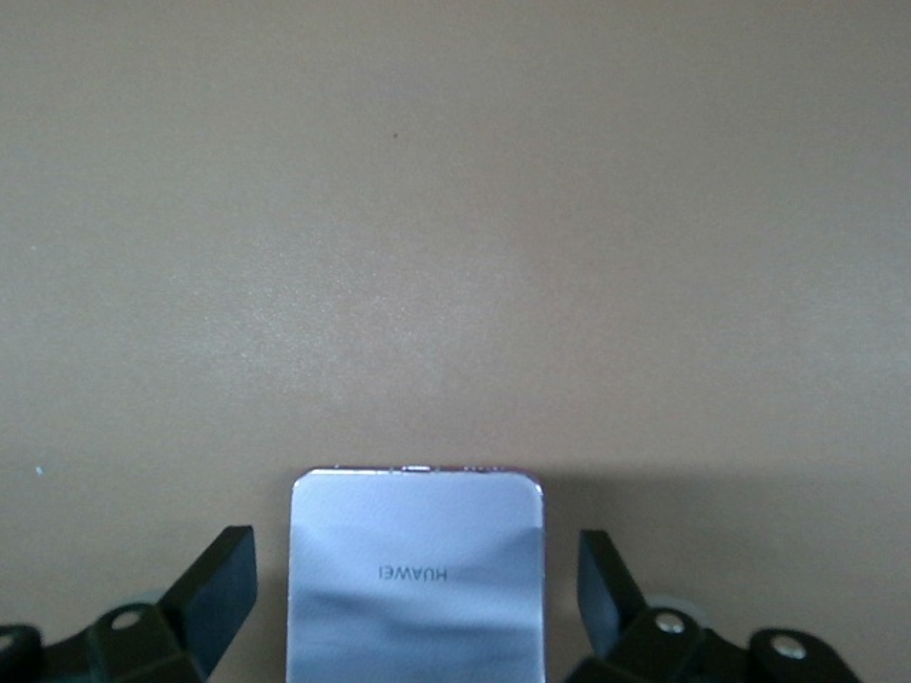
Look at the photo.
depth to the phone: 0.16 m.
